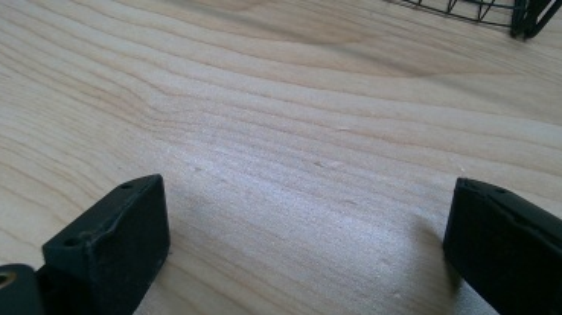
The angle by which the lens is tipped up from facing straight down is 30°.
